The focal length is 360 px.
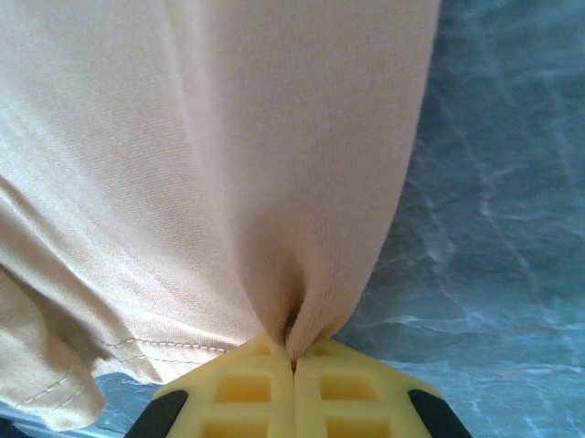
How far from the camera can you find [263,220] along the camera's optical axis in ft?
0.219

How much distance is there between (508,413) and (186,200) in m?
0.098

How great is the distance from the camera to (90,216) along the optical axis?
0.272 feet

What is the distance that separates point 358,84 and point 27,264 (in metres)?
0.101

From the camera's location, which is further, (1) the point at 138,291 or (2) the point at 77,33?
(1) the point at 138,291

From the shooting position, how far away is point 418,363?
0.294 ft

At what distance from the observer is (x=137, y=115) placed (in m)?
0.064

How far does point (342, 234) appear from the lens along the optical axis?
0.213 feet

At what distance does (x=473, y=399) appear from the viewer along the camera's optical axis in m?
0.093

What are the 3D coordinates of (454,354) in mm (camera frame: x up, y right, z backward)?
(-33, 37, -84)

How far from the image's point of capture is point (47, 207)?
0.284ft

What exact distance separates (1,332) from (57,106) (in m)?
0.072

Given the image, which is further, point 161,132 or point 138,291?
point 138,291

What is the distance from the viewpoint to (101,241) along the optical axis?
88 mm

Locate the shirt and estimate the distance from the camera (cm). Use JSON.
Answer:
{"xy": [228, 137], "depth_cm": 5.9}

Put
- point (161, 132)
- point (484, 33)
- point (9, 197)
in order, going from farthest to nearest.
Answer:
point (9, 197) → point (161, 132) → point (484, 33)

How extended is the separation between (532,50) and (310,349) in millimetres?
66

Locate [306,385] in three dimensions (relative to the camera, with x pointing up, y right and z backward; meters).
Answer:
(-0.031, 0.002, -0.065)
